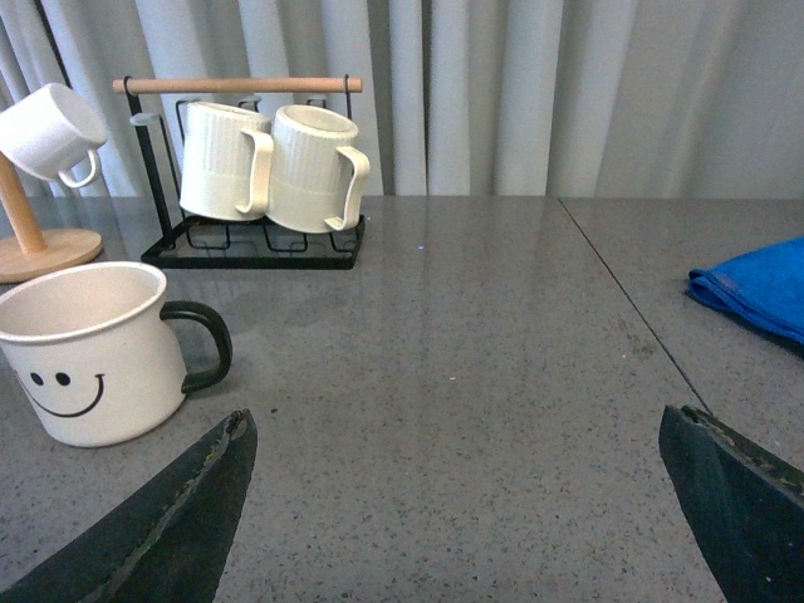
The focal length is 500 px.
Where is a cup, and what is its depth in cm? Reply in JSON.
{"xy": [96, 352], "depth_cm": 26.8}
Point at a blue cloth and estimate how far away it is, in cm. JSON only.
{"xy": [755, 289], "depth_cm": 42.5}
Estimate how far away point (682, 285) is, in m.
0.48
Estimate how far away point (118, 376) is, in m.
0.28
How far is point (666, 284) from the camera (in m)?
0.49
